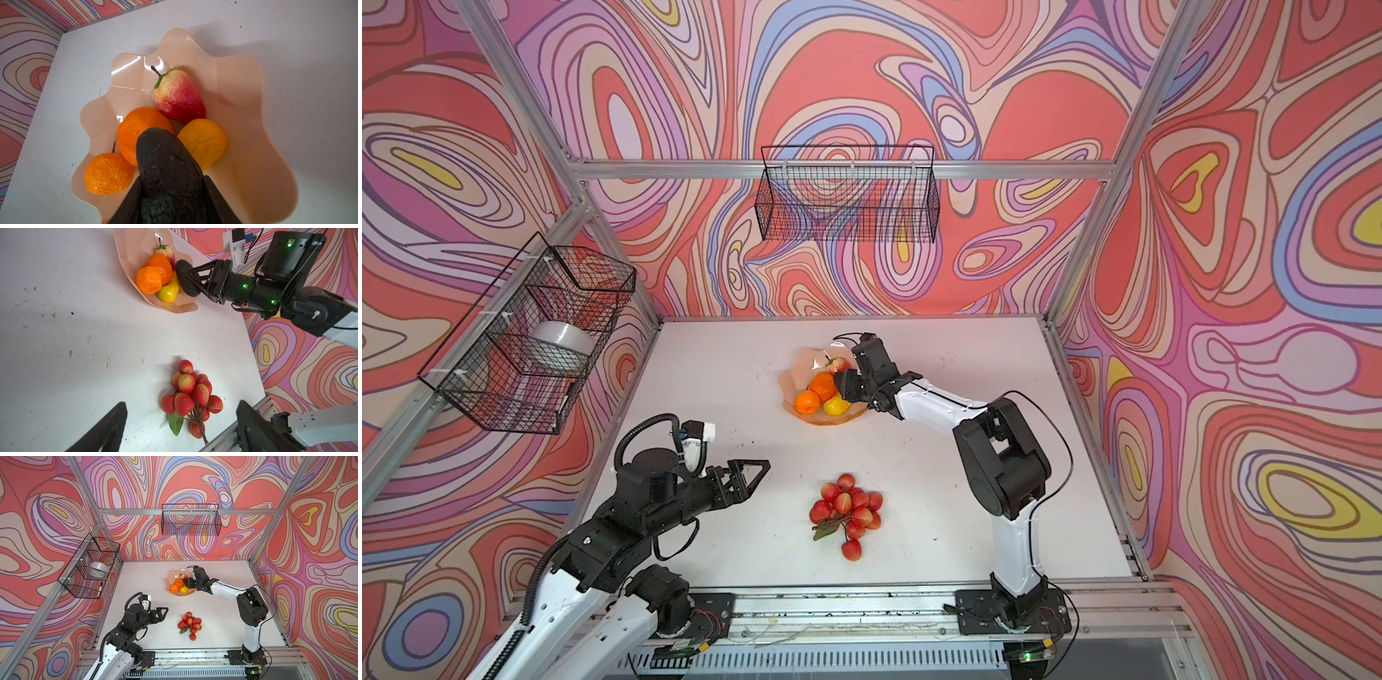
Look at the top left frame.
Query: Is the yellow-orange fruit located at (205, 141) less than 50 mm out from the lens?
a) No b) Yes
Result: a) No
Query: Please determine whether the red-yellow apple located at (179, 97) is closer to the camera than pixel (227, 14).
a) Yes b) No
Result: a) Yes
Query: please estimate depth for pixel (319, 170)
a) 280 mm b) 128 mm
Result: b) 128 mm
Query: Seen from the camera, which is farther off, pixel (198, 138) or the dark avocado located at (166, 170)?
a) pixel (198, 138) b) the dark avocado located at (166, 170)
Result: a) pixel (198, 138)
